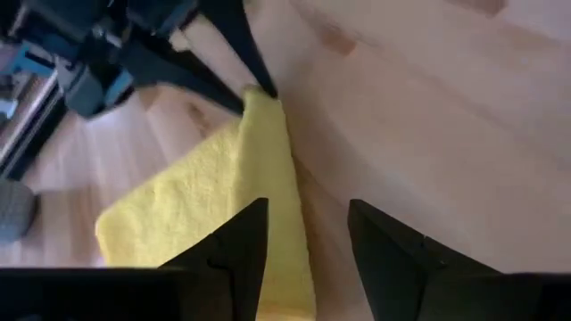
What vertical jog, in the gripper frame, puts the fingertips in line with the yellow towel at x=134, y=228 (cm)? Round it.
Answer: 7 cm down
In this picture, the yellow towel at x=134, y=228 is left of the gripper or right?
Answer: left
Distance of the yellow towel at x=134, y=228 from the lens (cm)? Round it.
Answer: 23 cm
